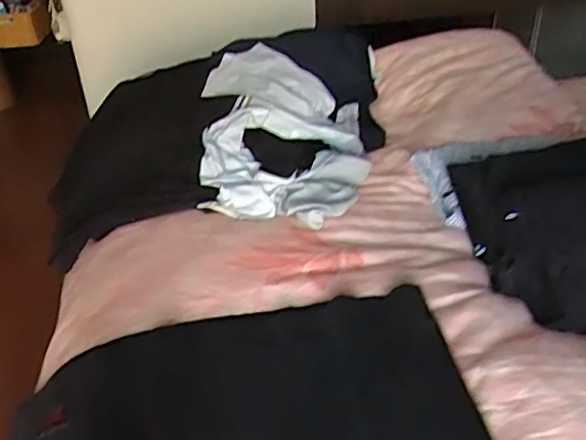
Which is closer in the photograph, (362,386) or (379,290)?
(362,386)

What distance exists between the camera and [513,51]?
1.218 m

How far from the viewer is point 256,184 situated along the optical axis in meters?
0.854

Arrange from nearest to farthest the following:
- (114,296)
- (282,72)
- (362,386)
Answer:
(362,386), (114,296), (282,72)

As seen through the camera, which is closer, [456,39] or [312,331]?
[312,331]

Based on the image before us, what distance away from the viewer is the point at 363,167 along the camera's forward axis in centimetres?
89.4

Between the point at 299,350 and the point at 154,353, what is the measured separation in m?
0.157

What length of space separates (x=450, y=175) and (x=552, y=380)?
35.5cm

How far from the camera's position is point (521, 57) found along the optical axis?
1.208 m

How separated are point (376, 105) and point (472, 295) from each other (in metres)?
0.559

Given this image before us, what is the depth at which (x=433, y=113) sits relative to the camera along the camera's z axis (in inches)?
42.54

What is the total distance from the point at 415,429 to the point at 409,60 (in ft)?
2.672

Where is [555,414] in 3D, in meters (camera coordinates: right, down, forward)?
(0.236, 0.176, 0.546)

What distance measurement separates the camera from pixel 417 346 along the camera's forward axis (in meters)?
0.610

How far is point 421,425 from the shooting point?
0.551 metres

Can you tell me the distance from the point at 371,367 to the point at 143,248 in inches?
14.01

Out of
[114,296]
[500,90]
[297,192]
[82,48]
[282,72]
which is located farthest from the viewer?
[82,48]

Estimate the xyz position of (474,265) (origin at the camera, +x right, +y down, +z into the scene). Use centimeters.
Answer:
(23.0, 5.8, 76.6)

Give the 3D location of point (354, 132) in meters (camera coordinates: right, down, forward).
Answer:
(0.104, -0.150, 1.021)

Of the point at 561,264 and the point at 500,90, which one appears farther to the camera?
the point at 500,90

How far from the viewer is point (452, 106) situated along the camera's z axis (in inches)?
42.63

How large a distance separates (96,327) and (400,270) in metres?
0.376

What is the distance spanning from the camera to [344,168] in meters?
0.888
